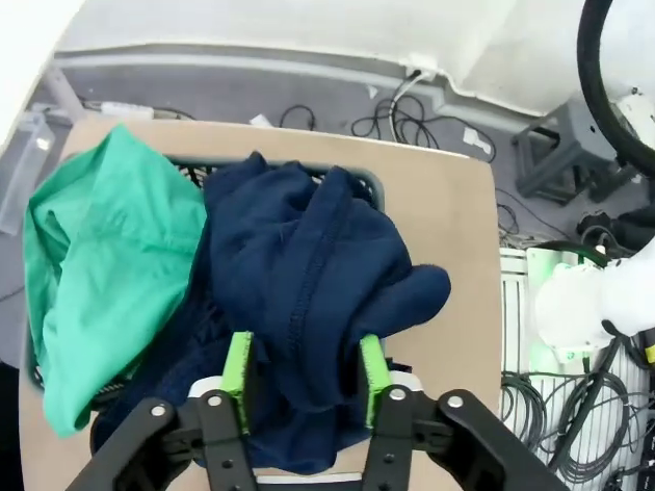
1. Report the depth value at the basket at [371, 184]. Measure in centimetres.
31.6
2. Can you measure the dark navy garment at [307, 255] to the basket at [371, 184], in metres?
0.163
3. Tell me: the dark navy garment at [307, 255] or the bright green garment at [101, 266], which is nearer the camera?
dark navy garment
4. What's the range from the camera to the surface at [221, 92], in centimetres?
149.0
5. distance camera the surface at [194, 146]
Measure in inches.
17.4
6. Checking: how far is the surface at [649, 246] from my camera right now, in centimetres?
37.6
